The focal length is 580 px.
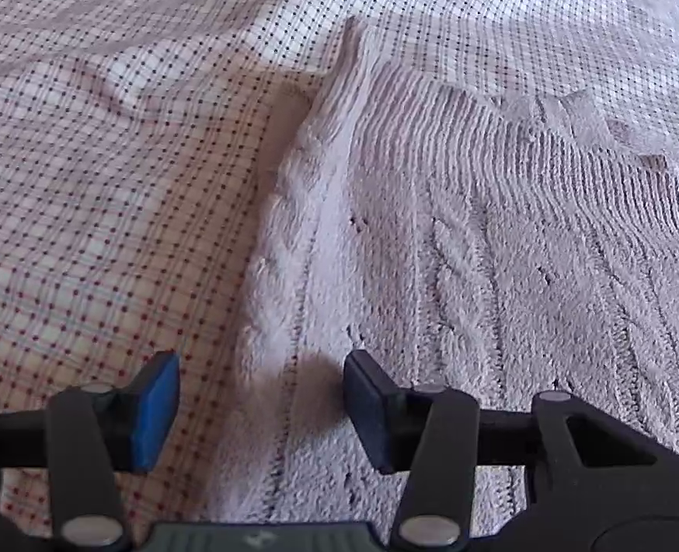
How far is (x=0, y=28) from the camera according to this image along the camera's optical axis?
0.273m

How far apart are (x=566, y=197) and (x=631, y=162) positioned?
65 mm

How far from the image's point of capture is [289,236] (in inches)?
8.25

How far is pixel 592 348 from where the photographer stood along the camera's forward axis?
20.6 centimetres

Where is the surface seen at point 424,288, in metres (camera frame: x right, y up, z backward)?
(0.031, -0.005, -0.211)

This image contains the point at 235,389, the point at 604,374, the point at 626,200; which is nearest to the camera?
the point at 235,389

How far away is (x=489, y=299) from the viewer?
213mm

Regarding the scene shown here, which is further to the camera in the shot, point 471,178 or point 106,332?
point 471,178

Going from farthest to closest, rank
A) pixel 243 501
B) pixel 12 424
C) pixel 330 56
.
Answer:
pixel 330 56 → pixel 243 501 → pixel 12 424

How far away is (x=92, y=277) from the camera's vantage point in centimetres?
19.1

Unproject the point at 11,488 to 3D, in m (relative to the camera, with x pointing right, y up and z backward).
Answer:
(-0.090, -0.063, -0.138)

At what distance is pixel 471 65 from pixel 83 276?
256 millimetres

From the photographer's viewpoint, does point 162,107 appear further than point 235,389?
Yes

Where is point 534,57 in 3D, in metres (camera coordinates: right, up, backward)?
(0.135, 0.141, -0.354)

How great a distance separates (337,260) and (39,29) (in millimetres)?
223

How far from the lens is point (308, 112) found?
0.818 ft

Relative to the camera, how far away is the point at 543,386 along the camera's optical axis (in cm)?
19.4

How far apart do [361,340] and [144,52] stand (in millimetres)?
183

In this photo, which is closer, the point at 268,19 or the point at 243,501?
the point at 243,501

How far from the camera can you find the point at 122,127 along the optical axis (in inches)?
9.83

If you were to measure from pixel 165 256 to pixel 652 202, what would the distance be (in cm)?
24.6

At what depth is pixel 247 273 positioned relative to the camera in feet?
0.645

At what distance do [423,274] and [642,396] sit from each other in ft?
0.326
